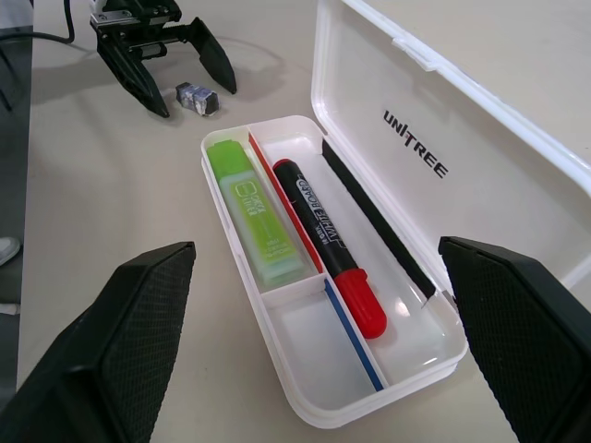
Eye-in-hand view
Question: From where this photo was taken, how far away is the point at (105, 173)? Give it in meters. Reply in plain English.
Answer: The point at (105, 173) has a depth from the camera of 0.262 meters.

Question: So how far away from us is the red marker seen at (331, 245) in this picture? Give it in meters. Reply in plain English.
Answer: The z-distance from the camera to the red marker seen at (331, 245) is 0.195 meters.

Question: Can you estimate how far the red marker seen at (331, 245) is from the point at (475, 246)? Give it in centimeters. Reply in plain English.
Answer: A straight line from the point at (475, 246) to the red marker seen at (331, 245) would be 11.0 centimeters long.

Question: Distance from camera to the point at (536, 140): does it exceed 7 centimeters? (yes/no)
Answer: yes

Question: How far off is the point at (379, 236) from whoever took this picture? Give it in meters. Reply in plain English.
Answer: The z-distance from the camera to the point at (379, 236) is 0.216 meters.

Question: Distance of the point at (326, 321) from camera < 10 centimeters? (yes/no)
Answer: no

